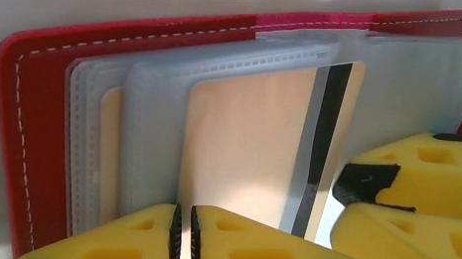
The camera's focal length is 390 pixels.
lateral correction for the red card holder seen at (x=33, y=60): Left 0.027 m
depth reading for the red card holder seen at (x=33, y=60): 0.068 m
